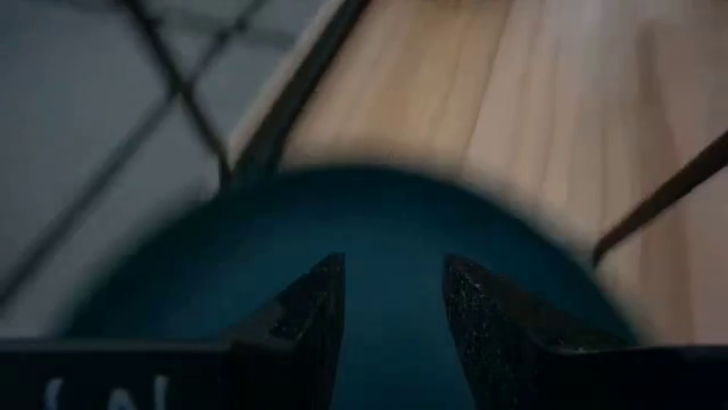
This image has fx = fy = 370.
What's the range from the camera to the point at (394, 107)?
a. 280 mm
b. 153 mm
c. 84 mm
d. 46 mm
a
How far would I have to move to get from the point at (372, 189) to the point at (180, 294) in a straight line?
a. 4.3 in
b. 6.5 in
a
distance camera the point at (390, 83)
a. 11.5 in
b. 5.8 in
a
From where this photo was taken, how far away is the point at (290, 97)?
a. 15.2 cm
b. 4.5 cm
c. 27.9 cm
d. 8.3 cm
c
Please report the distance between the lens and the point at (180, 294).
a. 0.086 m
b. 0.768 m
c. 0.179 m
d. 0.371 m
c
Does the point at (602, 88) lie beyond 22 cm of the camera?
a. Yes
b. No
a
